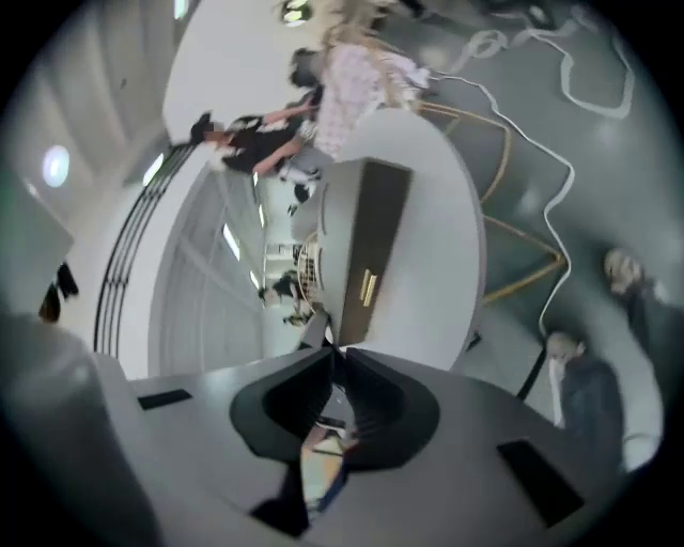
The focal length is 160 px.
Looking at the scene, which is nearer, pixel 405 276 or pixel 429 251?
pixel 429 251

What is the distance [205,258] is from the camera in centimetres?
265.3

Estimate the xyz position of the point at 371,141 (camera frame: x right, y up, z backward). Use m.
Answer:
(0.042, 0.173, -0.181)

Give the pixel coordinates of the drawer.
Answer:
(384, 230)

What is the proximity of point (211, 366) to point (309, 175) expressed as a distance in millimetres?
3667

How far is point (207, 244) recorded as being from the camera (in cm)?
272.1

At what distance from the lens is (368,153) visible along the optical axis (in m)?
0.19

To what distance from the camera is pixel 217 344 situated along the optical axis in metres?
2.78

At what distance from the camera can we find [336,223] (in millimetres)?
195

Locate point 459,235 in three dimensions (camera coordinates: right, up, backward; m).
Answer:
(0.074, 0.022, -0.087)

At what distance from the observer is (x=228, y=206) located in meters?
3.50

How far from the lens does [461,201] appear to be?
82 millimetres

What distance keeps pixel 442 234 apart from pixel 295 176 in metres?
1.39

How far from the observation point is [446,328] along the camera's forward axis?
0.10 metres

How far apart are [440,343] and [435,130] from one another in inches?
6.25

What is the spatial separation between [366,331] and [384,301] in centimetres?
7.4

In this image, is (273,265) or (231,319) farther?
(273,265)

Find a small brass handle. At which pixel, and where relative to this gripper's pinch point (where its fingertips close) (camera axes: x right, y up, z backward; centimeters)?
(370,290), offset (3.9, 3.2, -6.5)
